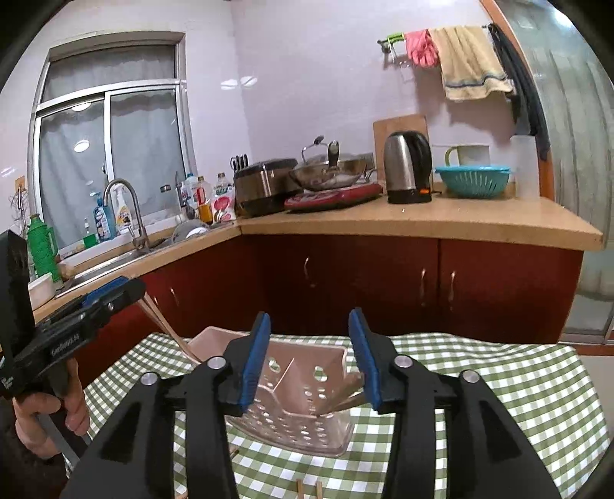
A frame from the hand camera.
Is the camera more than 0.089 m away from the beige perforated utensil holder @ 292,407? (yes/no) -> yes
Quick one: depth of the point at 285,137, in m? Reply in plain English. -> Somewhere near 1.306 m.
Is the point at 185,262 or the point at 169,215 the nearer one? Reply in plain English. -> I'd say the point at 185,262.
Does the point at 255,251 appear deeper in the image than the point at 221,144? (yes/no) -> no
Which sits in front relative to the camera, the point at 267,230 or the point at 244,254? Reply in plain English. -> The point at 267,230 is nearer the lens.
